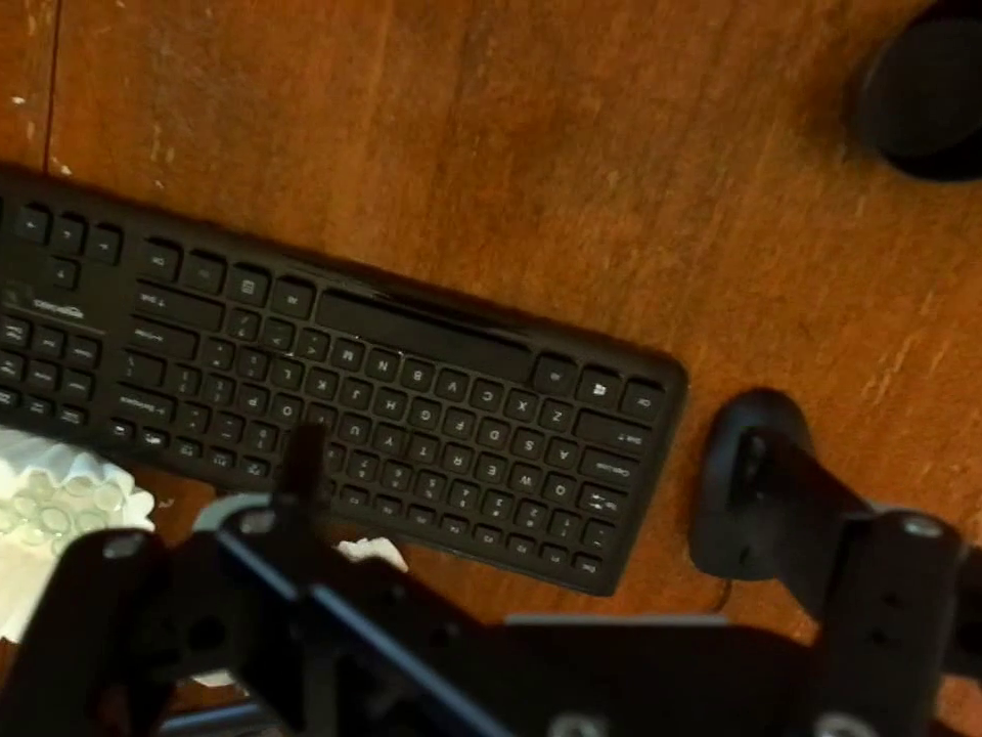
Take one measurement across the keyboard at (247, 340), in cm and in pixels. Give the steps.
Physical size ≈ 13.5 cm
Opposite edges: (207, 481), (275, 245)
Size in pixels = √((275 − 207)² + (481 − 245)²) = 246 px
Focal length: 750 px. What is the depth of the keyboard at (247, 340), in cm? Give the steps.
Distance from the camera = focal length × physical size / size in pixels = 750 × 13.5 / 246 = 41.2 cm
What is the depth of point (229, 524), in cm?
11.4
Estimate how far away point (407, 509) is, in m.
0.41
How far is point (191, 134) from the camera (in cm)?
38.2
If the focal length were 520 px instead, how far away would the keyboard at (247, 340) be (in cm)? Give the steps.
Distance from the camera = focal length × physical size / size in pixels = 520 × 13.5 / 246 = 28.5 cm
